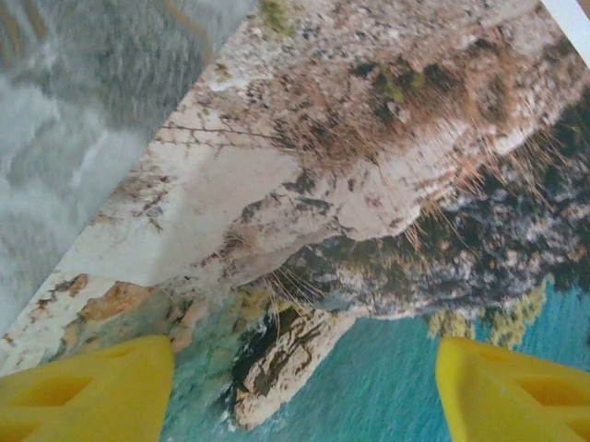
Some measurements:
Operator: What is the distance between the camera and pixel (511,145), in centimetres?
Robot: Depth: 13.9 cm.
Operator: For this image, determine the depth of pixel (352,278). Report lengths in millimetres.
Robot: Its depth is about 114 mm.
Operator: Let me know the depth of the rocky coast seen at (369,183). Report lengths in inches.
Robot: Roughly 4.5 in from the viewpoint.
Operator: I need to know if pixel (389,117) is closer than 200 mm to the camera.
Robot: yes
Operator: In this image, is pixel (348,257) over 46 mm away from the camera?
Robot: yes
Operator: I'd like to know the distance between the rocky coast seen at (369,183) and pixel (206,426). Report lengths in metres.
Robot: Somewhere around 0.085 m.
